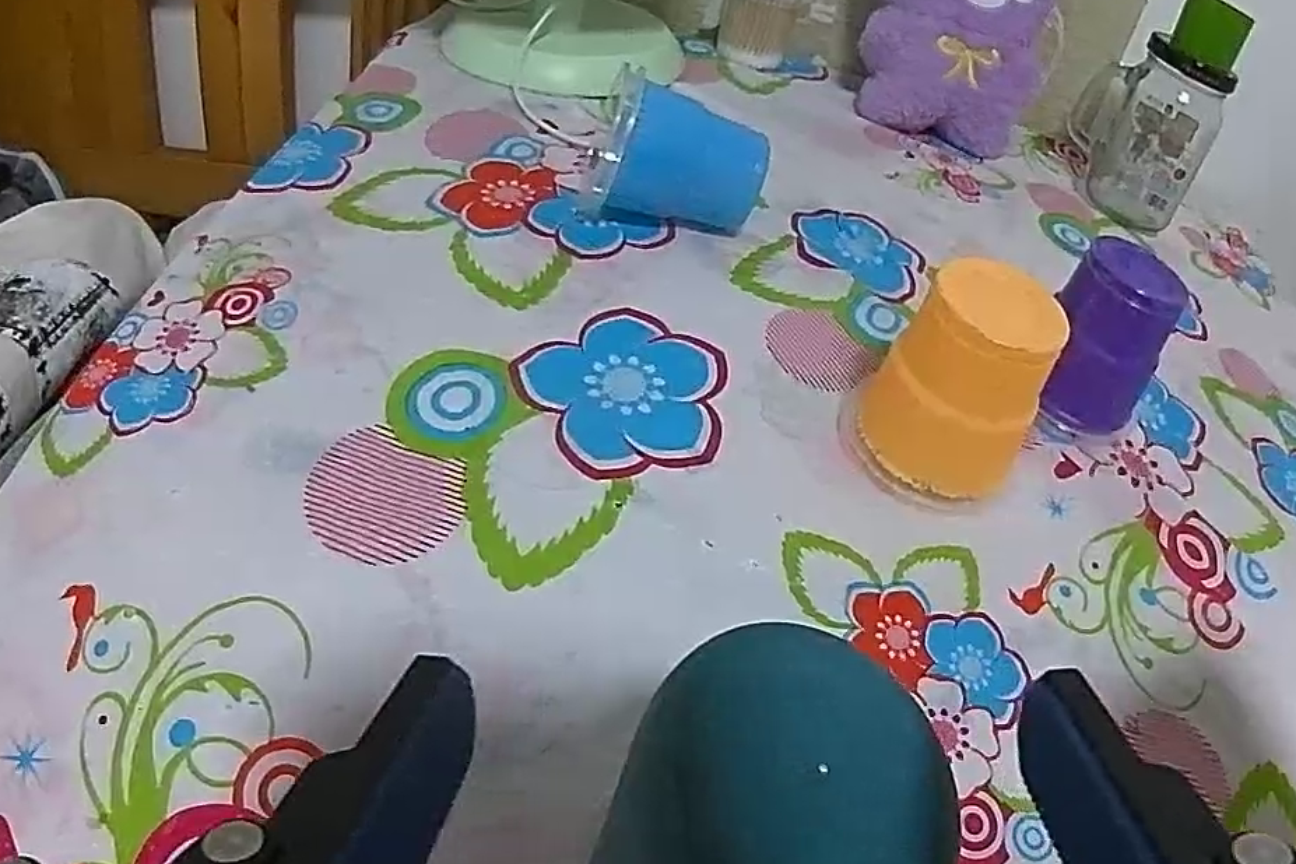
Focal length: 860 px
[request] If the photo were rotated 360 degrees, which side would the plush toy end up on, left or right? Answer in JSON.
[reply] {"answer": "right"}
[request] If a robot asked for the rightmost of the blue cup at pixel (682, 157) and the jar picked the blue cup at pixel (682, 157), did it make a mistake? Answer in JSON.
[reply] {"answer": "yes"}
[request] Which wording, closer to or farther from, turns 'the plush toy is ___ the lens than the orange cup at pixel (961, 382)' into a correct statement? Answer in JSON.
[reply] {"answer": "farther from"}
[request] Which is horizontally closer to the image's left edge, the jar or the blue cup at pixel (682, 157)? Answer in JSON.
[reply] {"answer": "the blue cup"}
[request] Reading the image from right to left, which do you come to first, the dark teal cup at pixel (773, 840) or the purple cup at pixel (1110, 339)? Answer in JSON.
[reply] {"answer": "the purple cup"}
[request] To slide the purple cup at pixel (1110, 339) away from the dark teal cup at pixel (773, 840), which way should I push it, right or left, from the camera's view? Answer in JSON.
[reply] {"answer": "right"}
